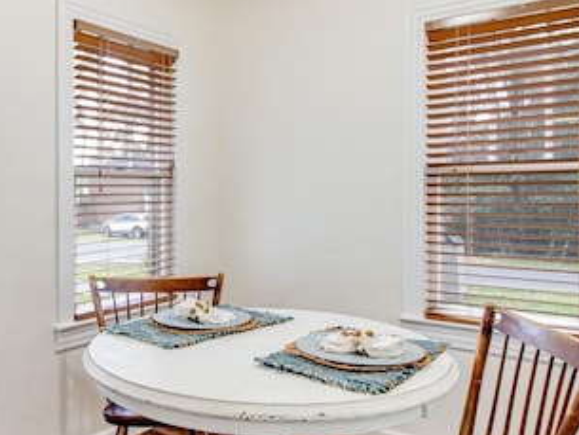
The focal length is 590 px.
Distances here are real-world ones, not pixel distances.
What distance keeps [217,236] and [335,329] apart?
1577 mm

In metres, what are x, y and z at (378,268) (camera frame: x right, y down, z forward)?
(0.41, 0.25, 3.01)

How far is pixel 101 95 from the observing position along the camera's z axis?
109 inches

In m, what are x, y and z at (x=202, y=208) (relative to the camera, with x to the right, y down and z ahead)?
(-0.51, -0.05, 3.39)

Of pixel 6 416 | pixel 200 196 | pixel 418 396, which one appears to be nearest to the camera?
pixel 418 396

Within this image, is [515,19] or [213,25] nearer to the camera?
[515,19]

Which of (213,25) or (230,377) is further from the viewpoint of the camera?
(213,25)

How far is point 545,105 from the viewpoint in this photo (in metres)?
2.67

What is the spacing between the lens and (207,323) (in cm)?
202

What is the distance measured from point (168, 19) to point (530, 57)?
1.73 meters

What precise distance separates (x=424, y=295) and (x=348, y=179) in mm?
659

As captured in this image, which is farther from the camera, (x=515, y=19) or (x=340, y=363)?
(x=515, y=19)

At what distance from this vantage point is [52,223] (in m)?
2.48

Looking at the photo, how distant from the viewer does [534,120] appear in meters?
2.69

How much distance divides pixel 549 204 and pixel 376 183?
719 millimetres

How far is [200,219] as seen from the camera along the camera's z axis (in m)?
3.38

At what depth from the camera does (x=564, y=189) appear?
2645mm

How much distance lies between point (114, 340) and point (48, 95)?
122 cm

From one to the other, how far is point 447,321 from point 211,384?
165cm

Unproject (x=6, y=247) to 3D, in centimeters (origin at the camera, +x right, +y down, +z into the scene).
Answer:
(-116, 13, 227)

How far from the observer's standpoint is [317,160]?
3.17m

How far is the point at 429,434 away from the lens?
2.94 metres

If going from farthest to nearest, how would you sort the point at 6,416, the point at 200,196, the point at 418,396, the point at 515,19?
the point at 200,196, the point at 515,19, the point at 6,416, the point at 418,396
